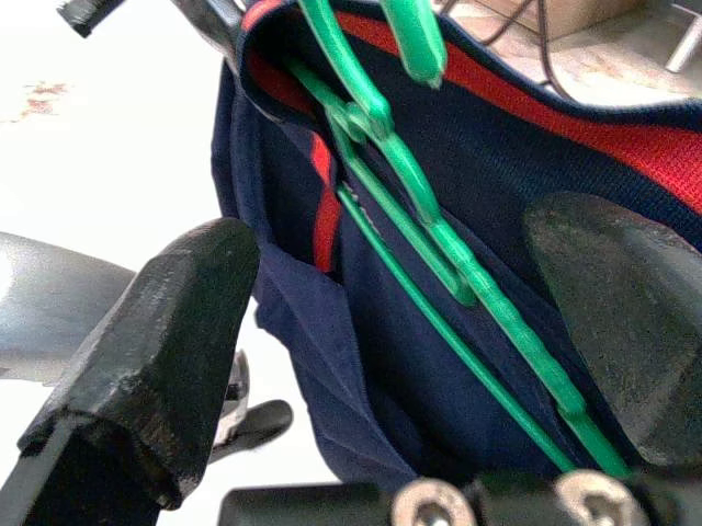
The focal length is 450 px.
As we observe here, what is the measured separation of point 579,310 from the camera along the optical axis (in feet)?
0.27

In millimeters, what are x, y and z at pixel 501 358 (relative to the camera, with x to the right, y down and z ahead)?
(41, 27, 119)

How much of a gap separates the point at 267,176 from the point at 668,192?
179mm

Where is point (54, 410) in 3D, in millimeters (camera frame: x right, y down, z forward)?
(-36, 19, 54)

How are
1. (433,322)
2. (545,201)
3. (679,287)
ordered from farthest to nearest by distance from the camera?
(433,322), (545,201), (679,287)

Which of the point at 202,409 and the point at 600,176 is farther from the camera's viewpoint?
the point at 600,176

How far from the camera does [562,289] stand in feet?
0.29

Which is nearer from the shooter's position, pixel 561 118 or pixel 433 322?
pixel 561 118

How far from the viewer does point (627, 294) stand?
0.07 meters

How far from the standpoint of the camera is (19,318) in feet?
0.78

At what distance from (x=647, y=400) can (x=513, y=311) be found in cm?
3.8

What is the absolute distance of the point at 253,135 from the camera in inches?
8.54

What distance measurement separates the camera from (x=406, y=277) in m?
0.14

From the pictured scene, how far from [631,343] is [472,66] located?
0.210ft

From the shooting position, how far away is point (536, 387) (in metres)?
0.11

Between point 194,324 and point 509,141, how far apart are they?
0.264 ft

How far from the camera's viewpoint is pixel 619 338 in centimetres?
7.3

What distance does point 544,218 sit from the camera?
0.09 metres

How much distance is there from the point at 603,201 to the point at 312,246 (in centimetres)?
16.1

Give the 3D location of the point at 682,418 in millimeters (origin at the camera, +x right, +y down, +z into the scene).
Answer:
(47, 22, 62)

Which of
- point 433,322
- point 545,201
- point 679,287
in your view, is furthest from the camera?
point 433,322

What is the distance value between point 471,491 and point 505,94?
0.261ft

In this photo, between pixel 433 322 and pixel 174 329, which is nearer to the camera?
pixel 174 329
